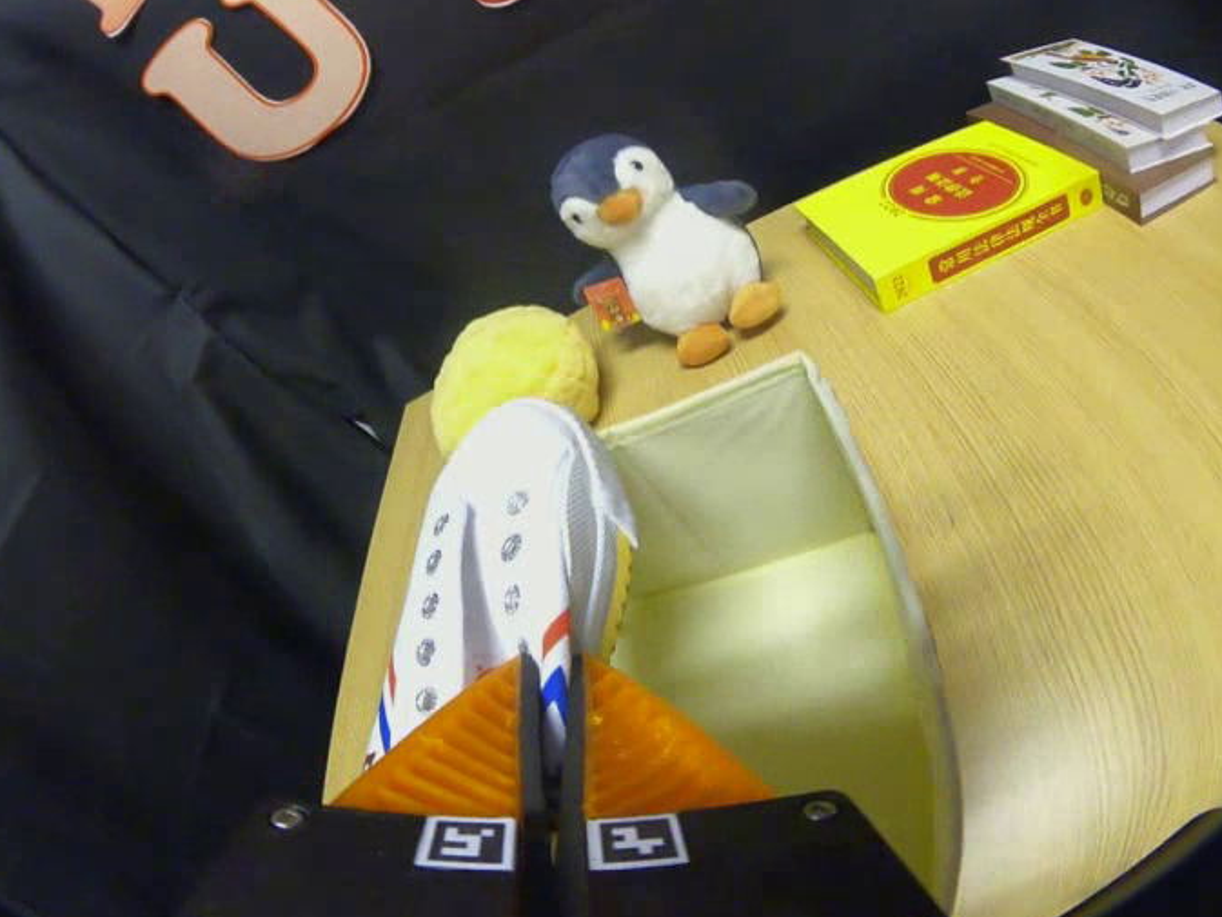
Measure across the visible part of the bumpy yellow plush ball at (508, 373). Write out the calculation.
True size ≈ 14.6 cm
Edges: (433, 391), (594, 354)
Size in the image = √((594 - 433)² + (391 - 354)²) = 165 px
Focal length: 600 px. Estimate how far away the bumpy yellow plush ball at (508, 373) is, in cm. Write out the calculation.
Distance = focal length · true size / size in the image = 600 · 14.6 / 165 = 53.1 cm
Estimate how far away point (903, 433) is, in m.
0.350
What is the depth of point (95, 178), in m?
0.645
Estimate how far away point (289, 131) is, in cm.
63.7
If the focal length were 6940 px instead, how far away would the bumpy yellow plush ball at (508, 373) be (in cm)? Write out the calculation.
Distance = focal length · true size / size in the image = 6940 · 14.6 / 165 = 614.1 cm
